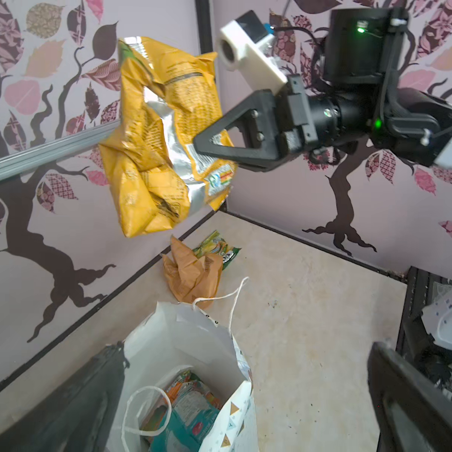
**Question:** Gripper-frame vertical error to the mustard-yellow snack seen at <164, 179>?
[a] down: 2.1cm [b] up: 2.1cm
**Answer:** [b] up: 2.1cm

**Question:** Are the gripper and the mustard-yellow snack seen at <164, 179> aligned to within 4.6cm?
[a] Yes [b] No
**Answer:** [b] No

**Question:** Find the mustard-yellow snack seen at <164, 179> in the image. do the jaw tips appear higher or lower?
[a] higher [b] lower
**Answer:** [b] lower

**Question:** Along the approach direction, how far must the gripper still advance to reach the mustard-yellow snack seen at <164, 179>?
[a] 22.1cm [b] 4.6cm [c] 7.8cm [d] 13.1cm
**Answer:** [d] 13.1cm

